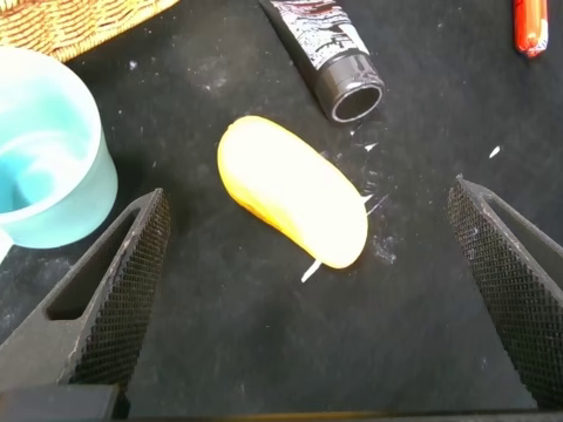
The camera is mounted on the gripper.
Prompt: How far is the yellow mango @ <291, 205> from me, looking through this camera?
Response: 9.3 inches

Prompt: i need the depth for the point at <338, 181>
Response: 9.7 inches

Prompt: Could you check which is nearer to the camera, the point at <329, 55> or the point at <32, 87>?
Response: the point at <32, 87>

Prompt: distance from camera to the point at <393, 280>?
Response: 11.3 inches

